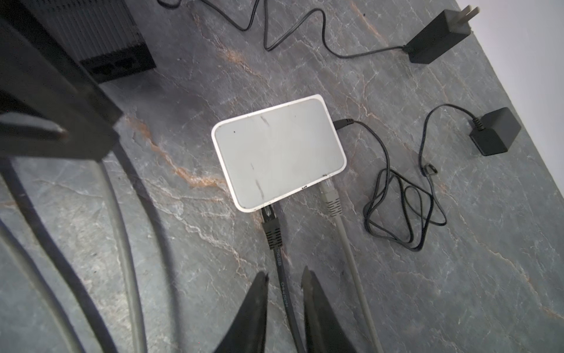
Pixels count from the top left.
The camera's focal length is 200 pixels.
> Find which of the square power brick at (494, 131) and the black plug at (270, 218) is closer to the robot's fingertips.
Between the square power brick at (494, 131) and the black plug at (270, 218), the closer to the fingers is the black plug.
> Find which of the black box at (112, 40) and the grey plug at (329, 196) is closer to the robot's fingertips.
Between the black box at (112, 40) and the grey plug at (329, 196), the closer to the fingers is the grey plug.
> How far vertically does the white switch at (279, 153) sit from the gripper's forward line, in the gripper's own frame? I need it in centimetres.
The tool-frame vertical offset from the gripper line to the white switch at (279, 153) comes out to 2.5 cm up.
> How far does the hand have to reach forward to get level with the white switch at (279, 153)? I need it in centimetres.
To be level with the white switch at (279, 153), the gripper must still advance 8.8 cm.
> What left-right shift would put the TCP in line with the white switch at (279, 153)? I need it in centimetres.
Compared with the fingertips, the white switch at (279, 153) sits off to the side by 0.2 cm left.
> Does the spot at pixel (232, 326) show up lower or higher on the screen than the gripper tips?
In the photo, the spot at pixel (232, 326) appears lower than the gripper tips.
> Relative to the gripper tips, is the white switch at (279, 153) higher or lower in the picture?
The white switch at (279, 153) is higher in the picture.
